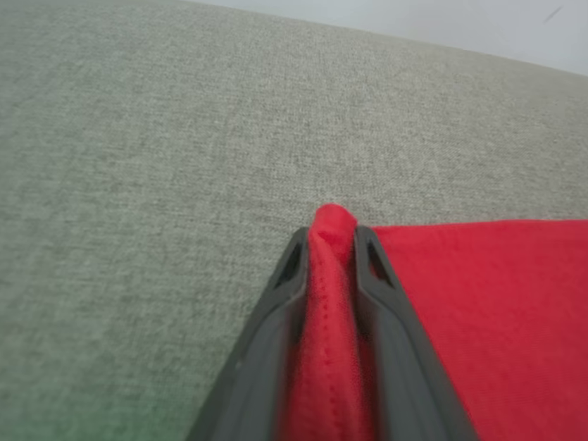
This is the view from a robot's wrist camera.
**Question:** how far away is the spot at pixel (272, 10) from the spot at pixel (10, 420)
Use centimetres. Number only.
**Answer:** 38.1

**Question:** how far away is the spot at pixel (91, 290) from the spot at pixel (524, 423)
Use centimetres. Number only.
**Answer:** 10.5

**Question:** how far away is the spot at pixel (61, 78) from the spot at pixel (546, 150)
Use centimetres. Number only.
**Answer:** 19.8

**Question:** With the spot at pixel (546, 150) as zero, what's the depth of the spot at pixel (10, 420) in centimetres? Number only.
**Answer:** -7.3

